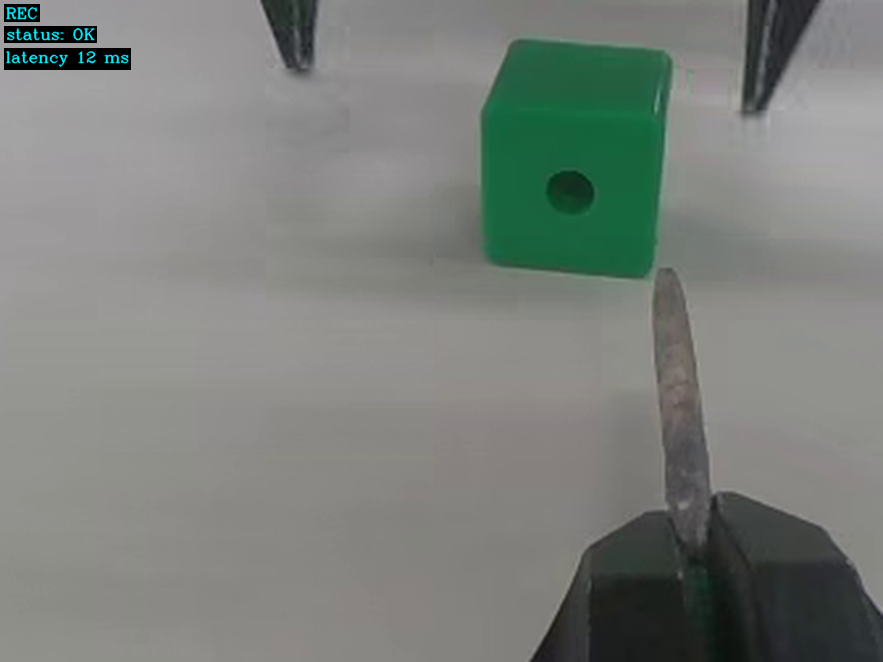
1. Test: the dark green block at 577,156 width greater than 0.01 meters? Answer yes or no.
Yes.
